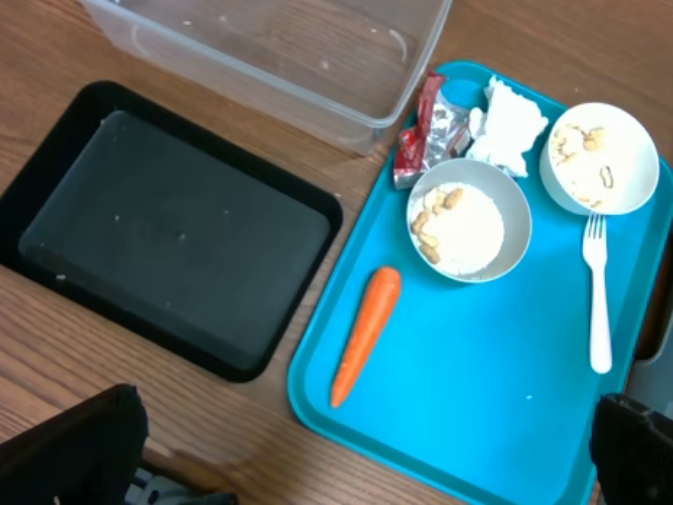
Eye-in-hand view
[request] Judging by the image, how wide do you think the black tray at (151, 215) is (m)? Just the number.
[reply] 0.274
